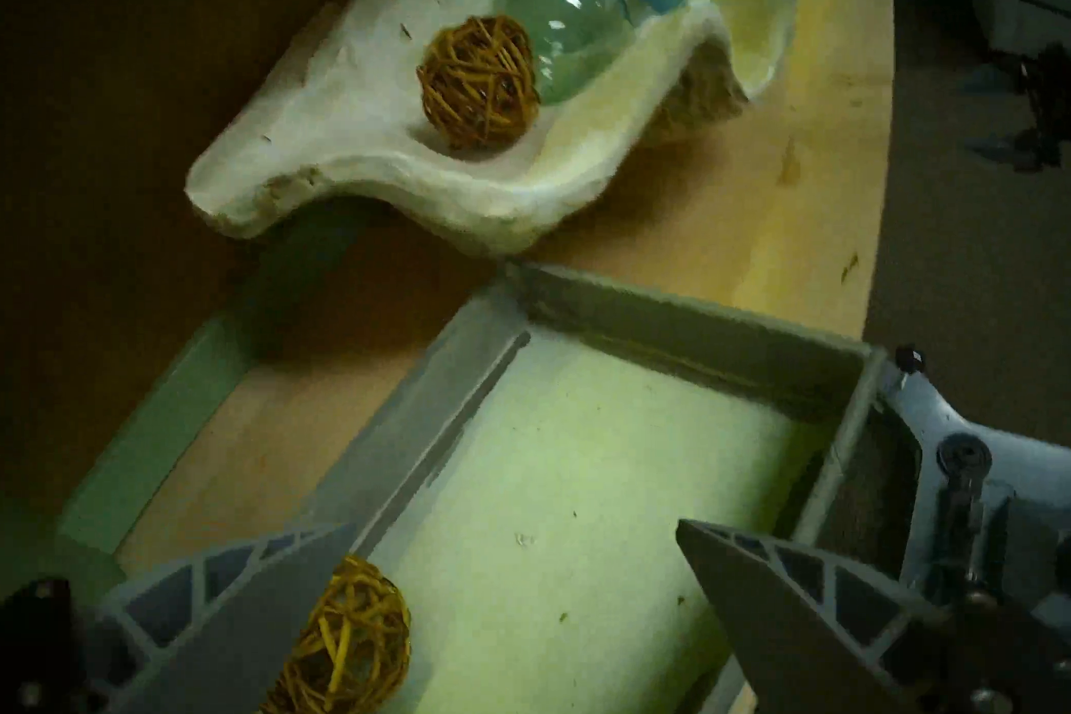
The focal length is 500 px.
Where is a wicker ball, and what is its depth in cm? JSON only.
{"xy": [479, 82], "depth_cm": 27.7}
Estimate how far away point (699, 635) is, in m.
0.197
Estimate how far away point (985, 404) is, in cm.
84.8
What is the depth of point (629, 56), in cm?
22.5
